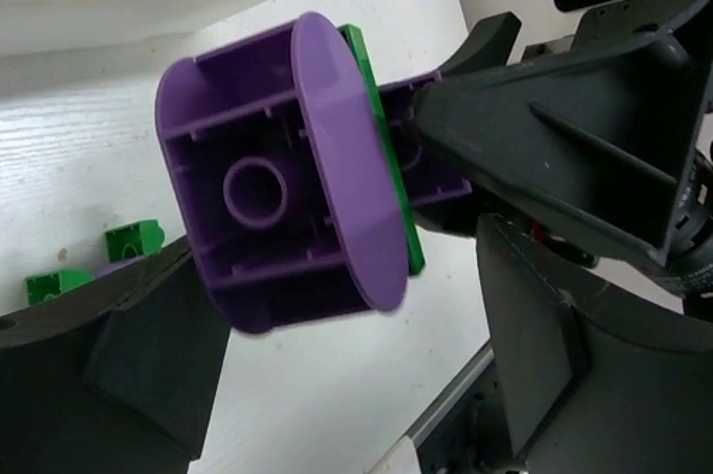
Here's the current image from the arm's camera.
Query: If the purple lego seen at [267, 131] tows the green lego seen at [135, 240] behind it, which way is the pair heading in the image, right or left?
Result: right
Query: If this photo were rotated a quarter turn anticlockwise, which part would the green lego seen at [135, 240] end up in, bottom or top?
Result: bottom
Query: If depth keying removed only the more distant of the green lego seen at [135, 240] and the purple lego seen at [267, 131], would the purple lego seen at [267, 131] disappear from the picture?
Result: no
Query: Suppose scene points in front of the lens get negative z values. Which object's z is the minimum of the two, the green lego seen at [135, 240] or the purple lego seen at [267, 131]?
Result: the green lego
